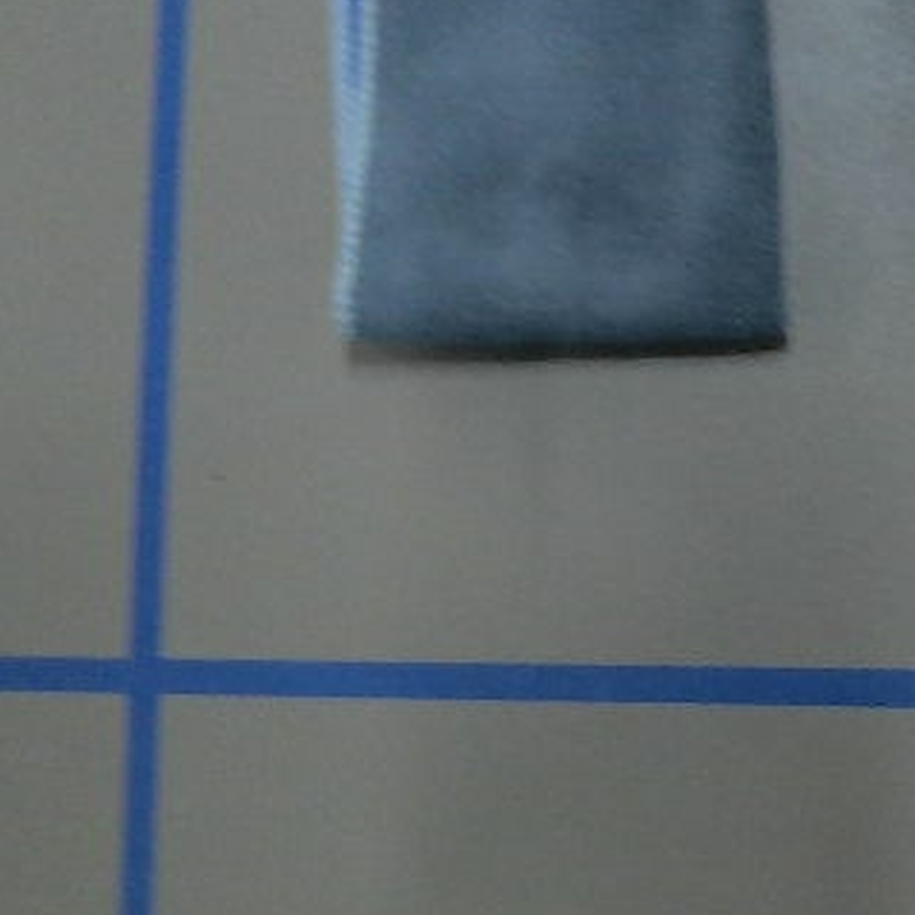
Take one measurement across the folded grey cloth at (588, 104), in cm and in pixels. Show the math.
Real span ~ 13.7 cm
Opposite edges: (337, 116), (772, 96)
Span in pixels = sqrt((772 - 337)**2 + (116 - 96)**2) = 435 px
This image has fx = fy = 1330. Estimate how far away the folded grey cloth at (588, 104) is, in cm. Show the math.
Depth = focal length * real span / span in pixels = 1330 * 13.7 / 435 = 41.9 cm
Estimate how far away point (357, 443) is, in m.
0.398
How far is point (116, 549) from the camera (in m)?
0.415
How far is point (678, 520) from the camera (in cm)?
37.0
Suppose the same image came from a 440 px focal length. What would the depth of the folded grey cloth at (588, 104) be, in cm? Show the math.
Depth = focal length * real span / span in pixels = 440 * 13.7 / 435 = 13.9 cm
